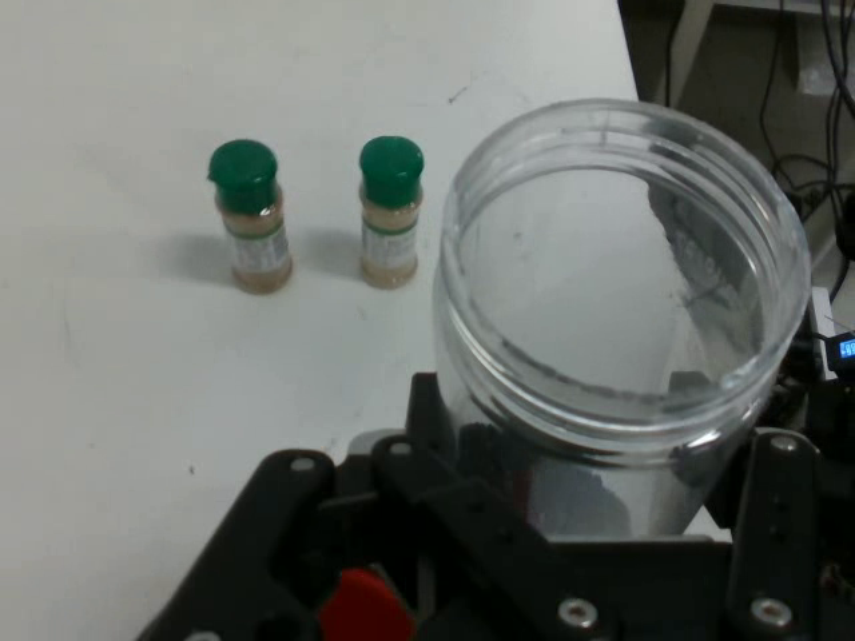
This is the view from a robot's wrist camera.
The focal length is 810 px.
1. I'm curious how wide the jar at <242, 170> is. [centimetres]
roughly 3.3 cm
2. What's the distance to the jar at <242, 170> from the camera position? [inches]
roughly 17.0 in
